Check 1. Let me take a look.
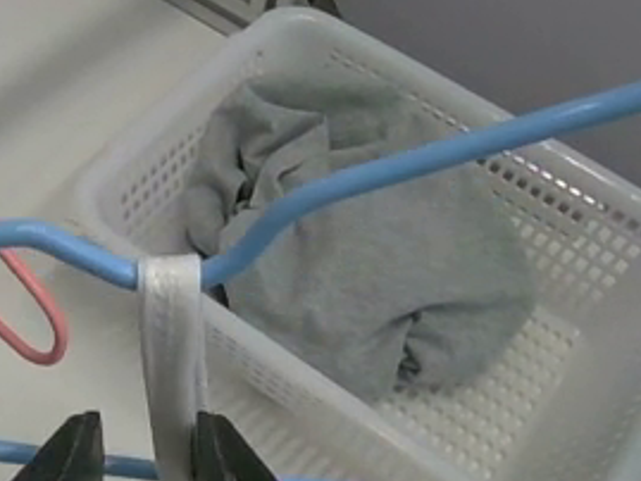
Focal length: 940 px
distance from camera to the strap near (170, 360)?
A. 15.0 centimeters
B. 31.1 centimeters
A
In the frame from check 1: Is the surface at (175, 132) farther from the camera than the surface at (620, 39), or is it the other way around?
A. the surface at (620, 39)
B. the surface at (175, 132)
A
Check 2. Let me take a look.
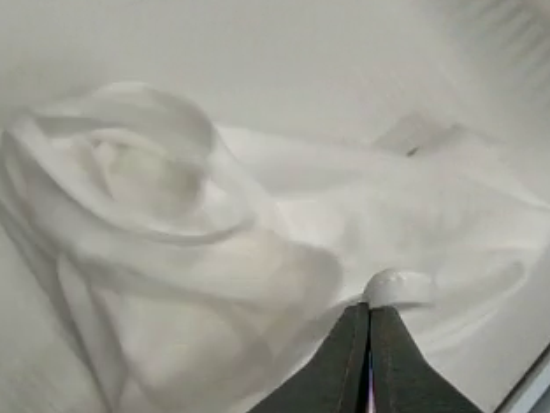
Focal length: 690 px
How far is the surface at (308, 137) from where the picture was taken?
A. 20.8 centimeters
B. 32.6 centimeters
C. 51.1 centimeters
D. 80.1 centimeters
B
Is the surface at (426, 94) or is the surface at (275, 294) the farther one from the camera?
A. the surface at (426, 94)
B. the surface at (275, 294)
A
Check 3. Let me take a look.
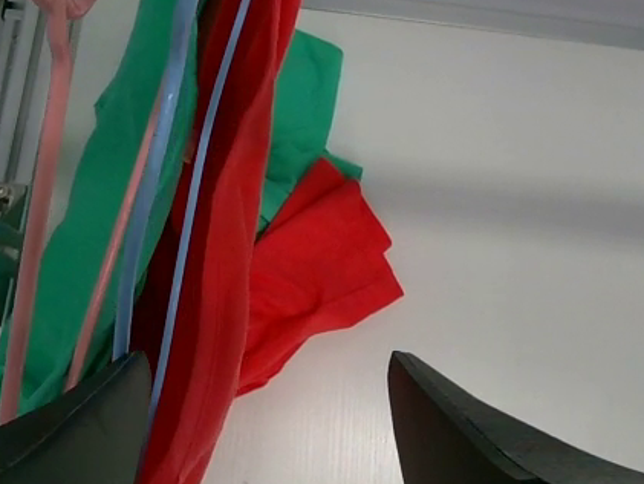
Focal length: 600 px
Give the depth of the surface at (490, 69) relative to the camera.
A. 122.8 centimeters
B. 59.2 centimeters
B
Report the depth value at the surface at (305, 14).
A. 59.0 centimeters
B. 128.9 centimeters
A
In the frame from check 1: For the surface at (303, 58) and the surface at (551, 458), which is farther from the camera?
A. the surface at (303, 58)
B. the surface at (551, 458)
A
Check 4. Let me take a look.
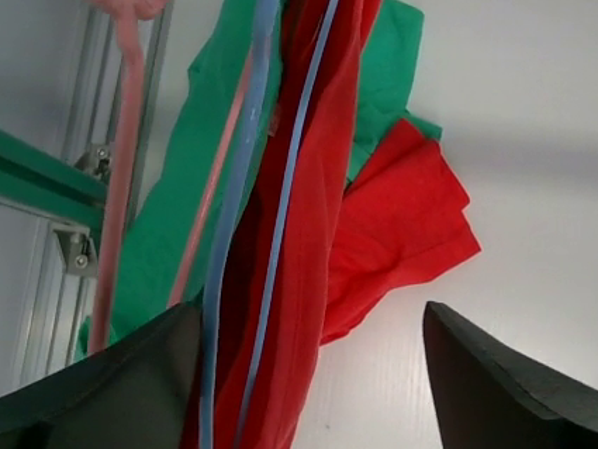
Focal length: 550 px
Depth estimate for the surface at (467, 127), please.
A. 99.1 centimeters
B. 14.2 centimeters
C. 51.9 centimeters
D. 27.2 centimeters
C
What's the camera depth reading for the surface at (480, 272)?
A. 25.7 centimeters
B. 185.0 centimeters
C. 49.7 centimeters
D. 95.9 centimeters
C
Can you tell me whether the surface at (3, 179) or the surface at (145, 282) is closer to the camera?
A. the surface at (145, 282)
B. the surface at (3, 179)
B
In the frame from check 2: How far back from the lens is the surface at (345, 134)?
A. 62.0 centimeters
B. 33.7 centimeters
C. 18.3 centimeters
B
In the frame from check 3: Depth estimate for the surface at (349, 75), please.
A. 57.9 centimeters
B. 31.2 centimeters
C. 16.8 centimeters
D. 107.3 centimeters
A
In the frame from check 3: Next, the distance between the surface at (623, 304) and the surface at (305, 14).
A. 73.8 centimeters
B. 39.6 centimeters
B
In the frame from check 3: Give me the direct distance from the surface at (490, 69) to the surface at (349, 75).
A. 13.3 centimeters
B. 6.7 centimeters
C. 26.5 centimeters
A
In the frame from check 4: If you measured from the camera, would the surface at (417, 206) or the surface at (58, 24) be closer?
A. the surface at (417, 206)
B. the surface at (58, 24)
A
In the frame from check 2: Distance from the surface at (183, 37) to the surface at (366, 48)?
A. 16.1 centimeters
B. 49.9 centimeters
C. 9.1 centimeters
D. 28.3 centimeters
C
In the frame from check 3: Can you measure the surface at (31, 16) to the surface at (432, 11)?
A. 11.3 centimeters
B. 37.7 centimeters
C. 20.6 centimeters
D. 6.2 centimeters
B
